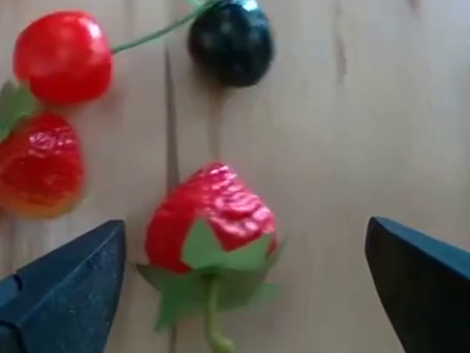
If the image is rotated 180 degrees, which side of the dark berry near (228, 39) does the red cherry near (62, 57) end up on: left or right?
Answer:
Right
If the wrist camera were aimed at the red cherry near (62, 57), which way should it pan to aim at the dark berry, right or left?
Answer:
Right
